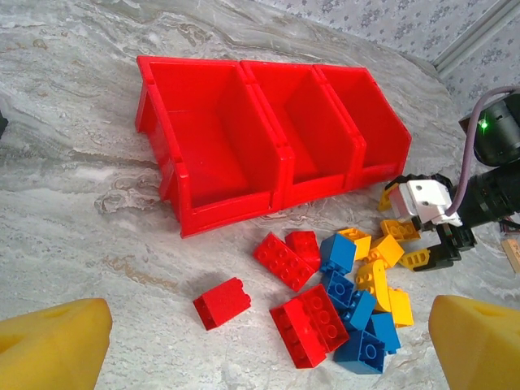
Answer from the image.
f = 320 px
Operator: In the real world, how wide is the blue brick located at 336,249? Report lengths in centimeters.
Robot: It's about 4.0 centimeters across.
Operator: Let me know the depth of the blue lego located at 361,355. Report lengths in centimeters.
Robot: The blue lego located at 361,355 sits about 32.2 centimeters away.
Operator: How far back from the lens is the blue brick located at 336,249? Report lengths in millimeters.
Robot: Its depth is about 376 millimeters.
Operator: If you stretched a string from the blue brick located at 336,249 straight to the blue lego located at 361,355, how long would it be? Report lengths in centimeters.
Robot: My estimate is 11.3 centimeters.
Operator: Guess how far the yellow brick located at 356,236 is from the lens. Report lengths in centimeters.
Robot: It's about 41.8 centimeters away.
